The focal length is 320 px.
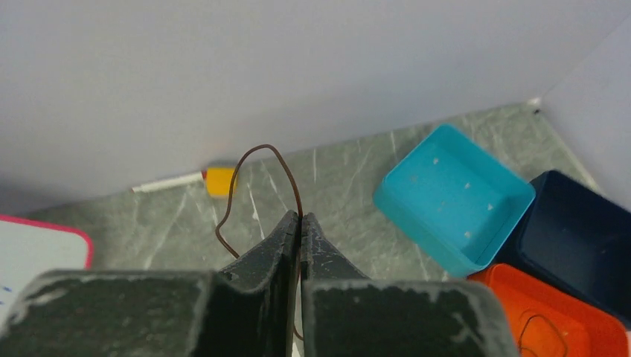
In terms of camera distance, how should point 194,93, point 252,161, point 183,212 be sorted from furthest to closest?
1. point 252,161
2. point 183,212
3. point 194,93

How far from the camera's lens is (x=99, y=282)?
3.4 cm

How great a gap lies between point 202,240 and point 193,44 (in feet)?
0.857

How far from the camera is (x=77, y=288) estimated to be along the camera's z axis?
0.108ft

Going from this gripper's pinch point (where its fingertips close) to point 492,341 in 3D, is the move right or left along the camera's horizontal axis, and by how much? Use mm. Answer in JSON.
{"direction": "right", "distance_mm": 23}

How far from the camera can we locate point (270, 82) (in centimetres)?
39.0

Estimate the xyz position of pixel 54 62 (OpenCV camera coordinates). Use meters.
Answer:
(-0.231, -0.105, 0.282)

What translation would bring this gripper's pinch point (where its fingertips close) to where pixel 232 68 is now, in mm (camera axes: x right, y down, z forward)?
(-85, -142, 204)

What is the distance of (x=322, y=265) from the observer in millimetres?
85

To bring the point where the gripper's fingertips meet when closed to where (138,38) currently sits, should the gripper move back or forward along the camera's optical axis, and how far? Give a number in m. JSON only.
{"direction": "forward", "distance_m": 0.140}

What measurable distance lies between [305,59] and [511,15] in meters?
0.293

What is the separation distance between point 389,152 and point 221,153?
28.4 centimetres

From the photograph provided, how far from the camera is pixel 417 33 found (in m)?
0.400

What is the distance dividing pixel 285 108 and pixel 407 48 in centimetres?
17.9

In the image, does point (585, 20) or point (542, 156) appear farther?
point (542, 156)

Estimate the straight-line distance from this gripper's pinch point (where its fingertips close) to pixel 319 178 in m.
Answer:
0.374

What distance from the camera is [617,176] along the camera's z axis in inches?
23.46

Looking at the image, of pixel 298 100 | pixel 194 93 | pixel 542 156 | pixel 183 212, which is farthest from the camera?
pixel 542 156

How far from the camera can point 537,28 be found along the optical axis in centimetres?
47.4

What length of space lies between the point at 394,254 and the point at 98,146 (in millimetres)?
420

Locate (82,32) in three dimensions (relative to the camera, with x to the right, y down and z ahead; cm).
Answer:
(-19.7, -12.5, 26.9)

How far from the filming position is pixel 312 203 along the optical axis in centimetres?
50.0

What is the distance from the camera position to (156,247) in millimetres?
440

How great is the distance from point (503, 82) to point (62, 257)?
719 mm

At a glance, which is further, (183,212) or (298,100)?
(183,212)

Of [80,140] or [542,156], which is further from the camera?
[542,156]

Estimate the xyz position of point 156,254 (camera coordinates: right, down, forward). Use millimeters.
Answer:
(-215, 101, 435)
